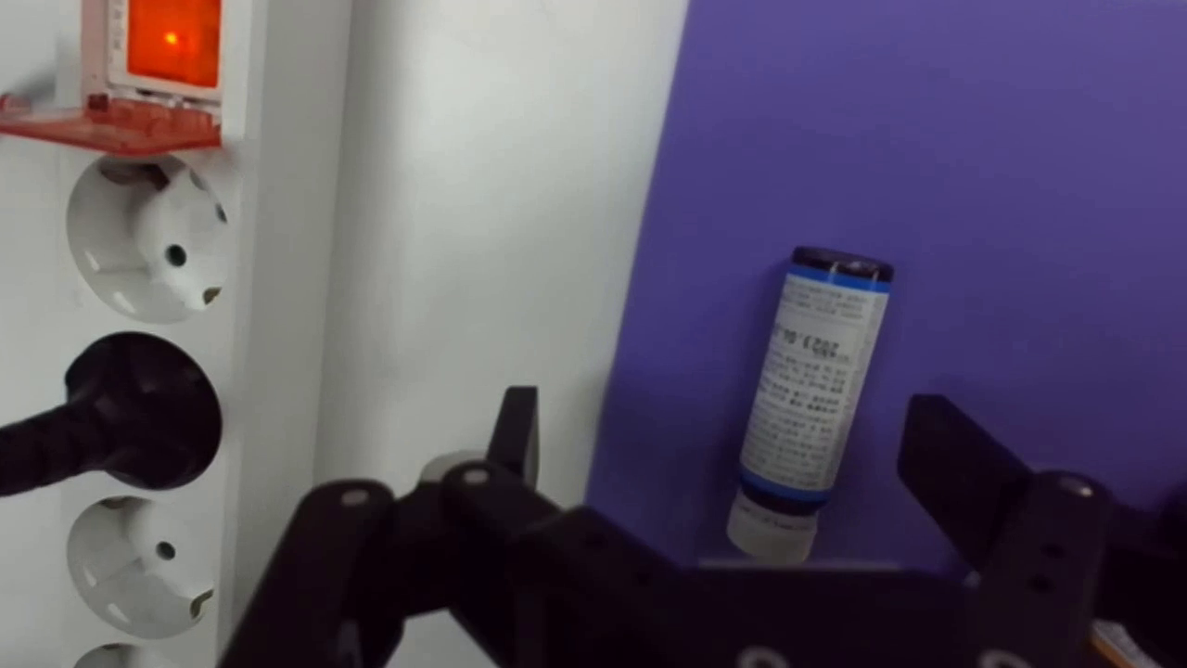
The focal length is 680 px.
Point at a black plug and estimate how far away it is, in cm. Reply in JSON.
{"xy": [134, 428], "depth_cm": 15.0}
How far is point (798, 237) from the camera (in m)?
0.17
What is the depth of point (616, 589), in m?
0.08
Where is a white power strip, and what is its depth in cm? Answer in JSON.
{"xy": [187, 261], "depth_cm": 17.3}
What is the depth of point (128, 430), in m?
0.15
